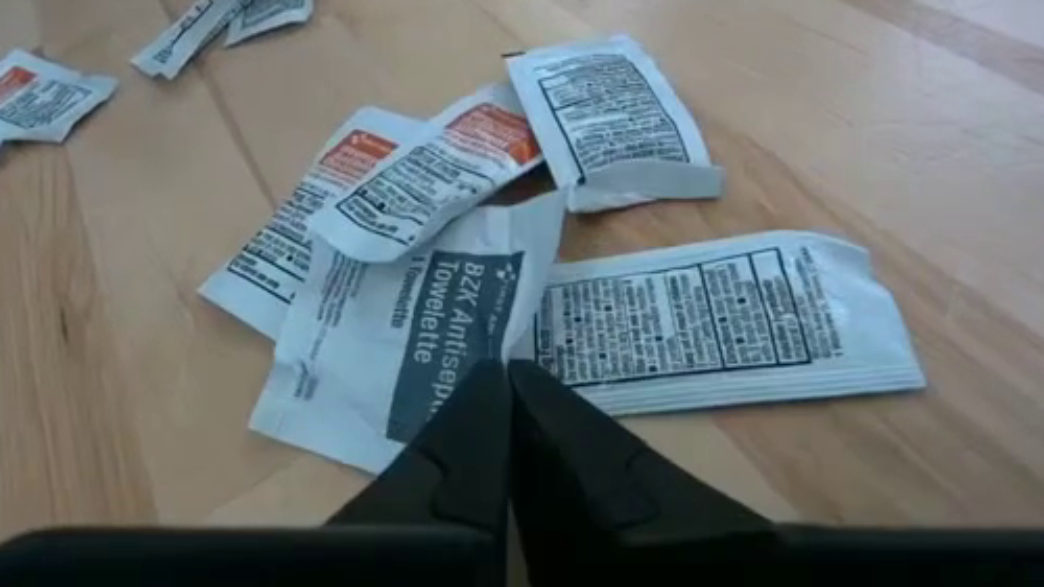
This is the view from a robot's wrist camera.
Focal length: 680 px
Determine whether the white packet at pixel <612, 122> is narrower than 0.07 meters.
=> Yes.
How much distance separates the camera from the white packet at pixel <612, 122> in m?
=> 0.141 meters.
